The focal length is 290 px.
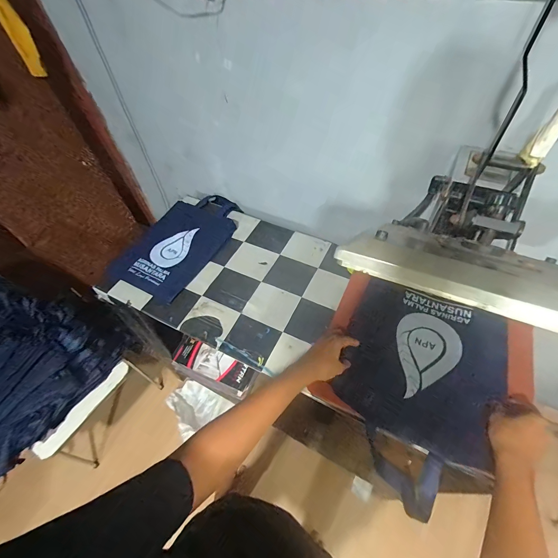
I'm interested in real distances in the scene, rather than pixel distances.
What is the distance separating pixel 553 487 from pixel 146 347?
1890mm

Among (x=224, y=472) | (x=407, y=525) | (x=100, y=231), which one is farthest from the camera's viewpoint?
(x=100, y=231)

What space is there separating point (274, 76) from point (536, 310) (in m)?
1.047

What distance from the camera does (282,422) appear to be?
1.093m

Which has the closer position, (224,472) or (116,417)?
(224,472)

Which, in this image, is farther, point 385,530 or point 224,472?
point 385,530

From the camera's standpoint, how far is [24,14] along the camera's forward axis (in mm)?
1196

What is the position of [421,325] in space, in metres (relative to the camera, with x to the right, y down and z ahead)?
(0.312, 0.101, 0.647)

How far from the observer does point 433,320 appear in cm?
64.7

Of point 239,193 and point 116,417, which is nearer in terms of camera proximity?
point 239,193

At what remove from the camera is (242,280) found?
36.87 inches

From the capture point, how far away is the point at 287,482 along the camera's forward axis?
1.283m

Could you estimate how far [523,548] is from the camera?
330 mm

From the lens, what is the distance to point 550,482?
1.290 meters

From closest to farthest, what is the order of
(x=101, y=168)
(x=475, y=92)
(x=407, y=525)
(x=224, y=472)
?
(x=224, y=472)
(x=475, y=92)
(x=407, y=525)
(x=101, y=168)

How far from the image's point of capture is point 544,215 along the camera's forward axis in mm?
764

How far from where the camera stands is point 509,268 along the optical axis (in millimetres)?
414

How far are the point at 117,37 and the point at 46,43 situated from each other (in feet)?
2.279

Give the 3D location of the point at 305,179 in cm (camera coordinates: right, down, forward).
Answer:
(10.3, -39.8, 118.2)

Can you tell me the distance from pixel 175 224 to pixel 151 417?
1.121 meters

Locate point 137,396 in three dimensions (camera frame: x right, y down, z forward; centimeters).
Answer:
(-74.2, 61.2, 152.2)

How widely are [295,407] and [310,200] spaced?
0.810m

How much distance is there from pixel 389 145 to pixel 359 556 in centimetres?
153.3
